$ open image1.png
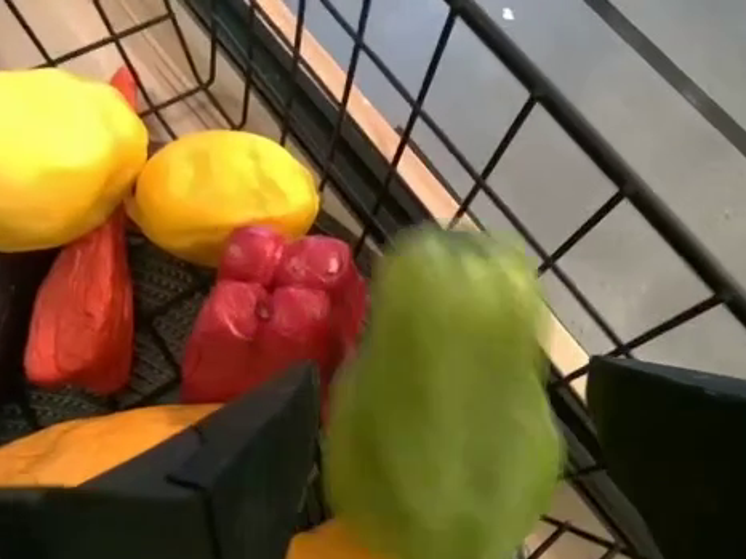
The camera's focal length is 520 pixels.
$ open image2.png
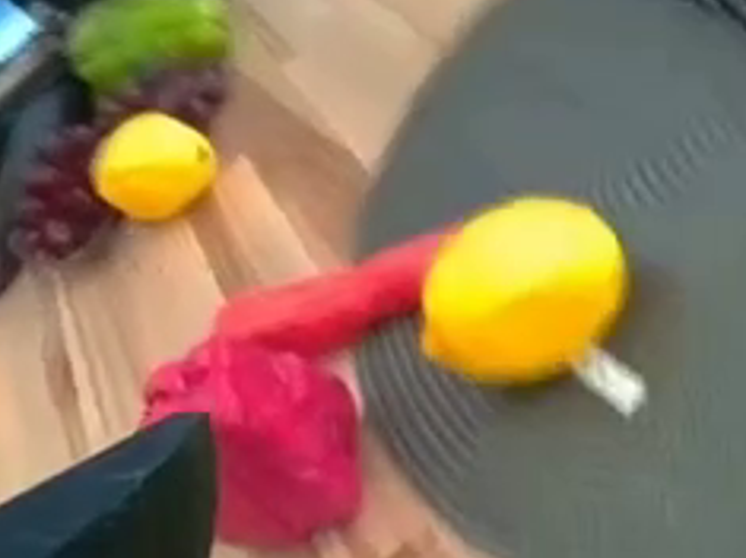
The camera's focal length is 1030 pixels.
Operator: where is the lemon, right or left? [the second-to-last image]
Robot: Left.
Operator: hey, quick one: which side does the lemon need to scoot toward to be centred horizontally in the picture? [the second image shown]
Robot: Left.
